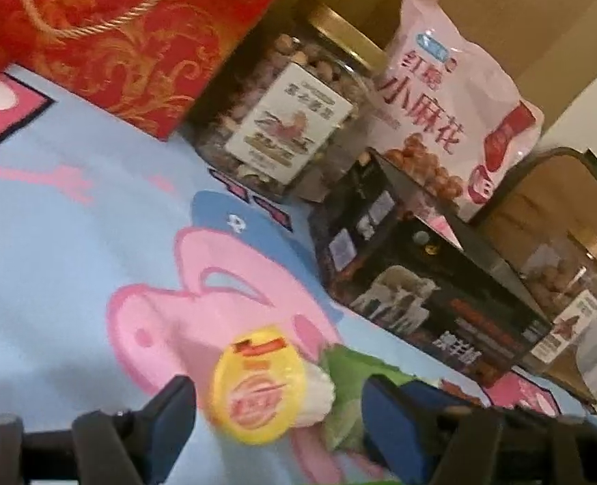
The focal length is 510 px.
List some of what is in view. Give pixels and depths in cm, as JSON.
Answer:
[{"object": "blue cartoon-pig cloth", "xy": [14, 236], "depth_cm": 19.1}, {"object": "yellow lid", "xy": [257, 395], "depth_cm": 18.6}]

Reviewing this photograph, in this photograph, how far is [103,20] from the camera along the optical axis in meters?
0.297

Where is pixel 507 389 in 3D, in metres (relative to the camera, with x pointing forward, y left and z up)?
(0.452, -0.205, -0.141)

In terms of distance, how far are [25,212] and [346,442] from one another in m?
0.185

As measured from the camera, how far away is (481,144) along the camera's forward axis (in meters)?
0.493

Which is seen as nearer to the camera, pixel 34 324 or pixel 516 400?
pixel 34 324

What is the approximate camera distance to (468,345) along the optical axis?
15.30 inches

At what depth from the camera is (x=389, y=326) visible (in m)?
0.367

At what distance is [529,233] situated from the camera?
0.617 meters

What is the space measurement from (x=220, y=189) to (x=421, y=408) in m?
0.282

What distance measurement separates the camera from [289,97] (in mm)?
364

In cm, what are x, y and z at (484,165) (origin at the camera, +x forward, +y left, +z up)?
(50.2, -19.4, 8.1)

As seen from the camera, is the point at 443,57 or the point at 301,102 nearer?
the point at 301,102

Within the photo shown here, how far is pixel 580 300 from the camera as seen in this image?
1.616 feet

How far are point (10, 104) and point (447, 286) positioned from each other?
12.30 inches

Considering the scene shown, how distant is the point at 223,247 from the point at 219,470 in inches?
5.92

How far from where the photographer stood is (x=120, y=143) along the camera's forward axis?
0.314 meters
